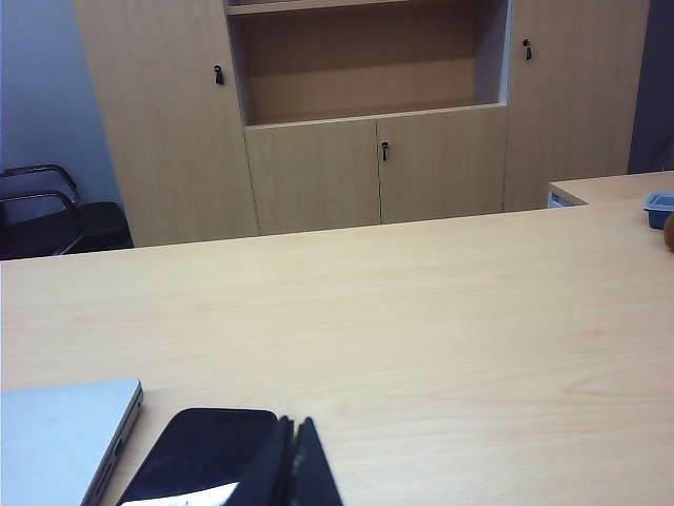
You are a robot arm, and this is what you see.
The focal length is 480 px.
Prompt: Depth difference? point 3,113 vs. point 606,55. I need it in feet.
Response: ~1.2 ft

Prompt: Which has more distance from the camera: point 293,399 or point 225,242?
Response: point 225,242

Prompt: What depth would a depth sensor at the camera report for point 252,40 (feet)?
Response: ~6.9 ft

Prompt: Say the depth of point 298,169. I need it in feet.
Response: ~6.2 ft

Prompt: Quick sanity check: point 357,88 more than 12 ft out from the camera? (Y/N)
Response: N

